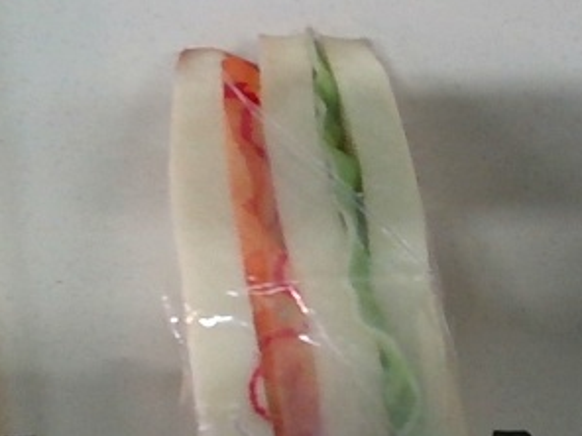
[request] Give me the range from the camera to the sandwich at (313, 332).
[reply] about 5.0 inches
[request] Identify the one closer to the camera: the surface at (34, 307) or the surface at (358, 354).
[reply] the surface at (358, 354)
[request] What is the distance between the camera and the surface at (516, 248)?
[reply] about 7.4 inches
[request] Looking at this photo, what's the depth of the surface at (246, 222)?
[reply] about 5.2 inches
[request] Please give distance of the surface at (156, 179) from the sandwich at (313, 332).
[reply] about 3.2 inches
